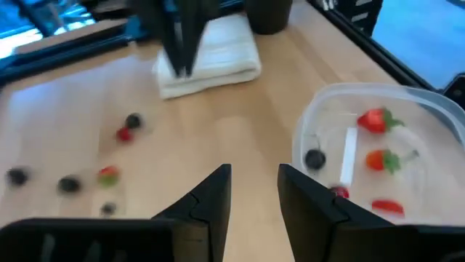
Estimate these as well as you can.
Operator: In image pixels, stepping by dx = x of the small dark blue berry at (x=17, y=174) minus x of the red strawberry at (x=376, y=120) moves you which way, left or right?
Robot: left
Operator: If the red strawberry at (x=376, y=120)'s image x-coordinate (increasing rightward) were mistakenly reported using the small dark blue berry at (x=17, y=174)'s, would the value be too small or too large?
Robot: too small
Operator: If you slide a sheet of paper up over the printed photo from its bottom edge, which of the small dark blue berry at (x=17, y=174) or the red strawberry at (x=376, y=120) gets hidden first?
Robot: the small dark blue berry
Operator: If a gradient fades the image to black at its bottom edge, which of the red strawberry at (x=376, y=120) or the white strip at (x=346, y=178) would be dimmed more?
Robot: the white strip
